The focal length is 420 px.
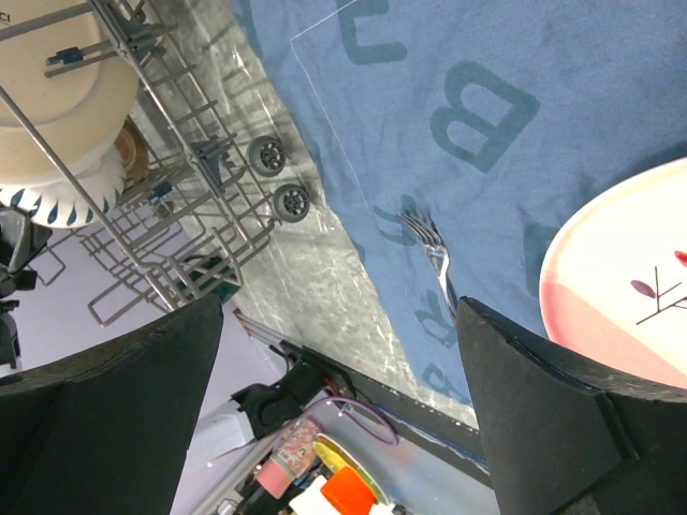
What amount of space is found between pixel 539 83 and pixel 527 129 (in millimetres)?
23

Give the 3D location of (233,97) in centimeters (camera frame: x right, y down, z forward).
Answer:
(-10.9, -14.6, 38.6)

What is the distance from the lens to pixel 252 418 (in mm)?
638

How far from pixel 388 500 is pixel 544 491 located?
950 millimetres

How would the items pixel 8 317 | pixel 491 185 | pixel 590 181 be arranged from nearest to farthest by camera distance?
pixel 590 181
pixel 491 185
pixel 8 317

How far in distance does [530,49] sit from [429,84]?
0.192ft

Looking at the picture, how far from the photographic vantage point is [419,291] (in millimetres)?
357

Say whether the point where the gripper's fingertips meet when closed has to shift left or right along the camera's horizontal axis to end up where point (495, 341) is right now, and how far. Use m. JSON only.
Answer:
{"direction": "right", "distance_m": 0.042}

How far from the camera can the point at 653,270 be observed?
19.6 centimetres

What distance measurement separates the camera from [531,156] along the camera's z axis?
0.209m

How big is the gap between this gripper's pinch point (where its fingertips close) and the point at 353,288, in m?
0.302

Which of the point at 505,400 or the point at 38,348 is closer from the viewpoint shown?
the point at 505,400

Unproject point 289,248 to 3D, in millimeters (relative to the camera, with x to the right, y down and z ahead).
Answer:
(-76, -9, 510)

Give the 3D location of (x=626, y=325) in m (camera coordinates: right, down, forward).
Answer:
(0.148, 0.038, 0.225)

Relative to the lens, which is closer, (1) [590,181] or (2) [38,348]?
(1) [590,181]

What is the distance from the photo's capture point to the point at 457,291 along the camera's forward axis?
0.318 meters

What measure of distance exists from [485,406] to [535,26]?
0.498ft

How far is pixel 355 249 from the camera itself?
0.398 m

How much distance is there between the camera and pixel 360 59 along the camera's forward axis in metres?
0.250

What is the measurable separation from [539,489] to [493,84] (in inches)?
6.92

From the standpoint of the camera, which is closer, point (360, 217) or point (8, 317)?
point (360, 217)

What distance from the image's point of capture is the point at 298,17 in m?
0.263

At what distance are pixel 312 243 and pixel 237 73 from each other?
7.11 inches

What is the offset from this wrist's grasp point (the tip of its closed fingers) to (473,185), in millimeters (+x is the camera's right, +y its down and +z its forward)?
(76, -60, 96)

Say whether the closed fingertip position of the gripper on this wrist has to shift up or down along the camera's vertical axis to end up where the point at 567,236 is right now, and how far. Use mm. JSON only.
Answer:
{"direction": "up", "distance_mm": 28}

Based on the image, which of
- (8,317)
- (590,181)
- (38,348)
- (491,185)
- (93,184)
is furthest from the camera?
(38,348)

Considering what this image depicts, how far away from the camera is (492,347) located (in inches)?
4.36
